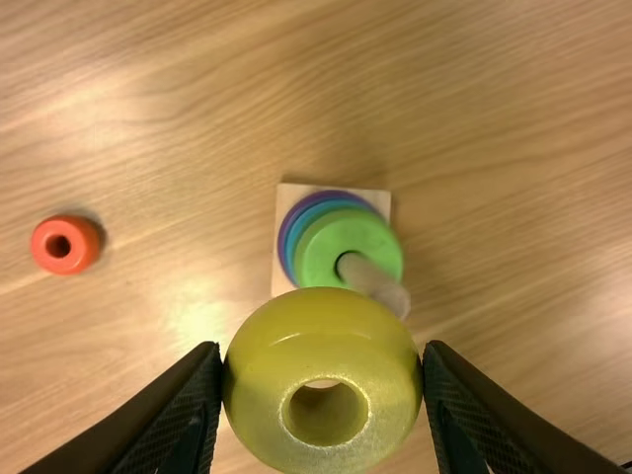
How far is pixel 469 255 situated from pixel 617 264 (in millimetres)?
133

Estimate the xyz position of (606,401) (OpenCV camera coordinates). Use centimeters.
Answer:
(25.3, 14.7, 33.7)

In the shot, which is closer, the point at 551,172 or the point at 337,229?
the point at 337,229

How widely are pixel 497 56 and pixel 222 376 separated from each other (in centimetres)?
31.8

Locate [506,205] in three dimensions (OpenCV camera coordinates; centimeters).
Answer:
(15.2, -2.4, 31.3)

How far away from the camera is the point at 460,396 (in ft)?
0.222

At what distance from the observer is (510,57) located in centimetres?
30.1

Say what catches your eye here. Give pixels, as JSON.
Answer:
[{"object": "peg", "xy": [380, 284]}]

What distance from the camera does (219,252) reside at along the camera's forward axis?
0.978 ft

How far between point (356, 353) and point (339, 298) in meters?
0.013

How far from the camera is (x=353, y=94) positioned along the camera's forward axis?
294 millimetres

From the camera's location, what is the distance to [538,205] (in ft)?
1.033

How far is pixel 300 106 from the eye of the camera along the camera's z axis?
0.957ft

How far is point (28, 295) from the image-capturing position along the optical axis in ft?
0.951

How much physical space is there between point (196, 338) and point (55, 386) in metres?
0.115

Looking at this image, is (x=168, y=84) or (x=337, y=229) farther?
(x=168, y=84)

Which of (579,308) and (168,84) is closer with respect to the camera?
(168,84)

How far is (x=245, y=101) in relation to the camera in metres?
0.288
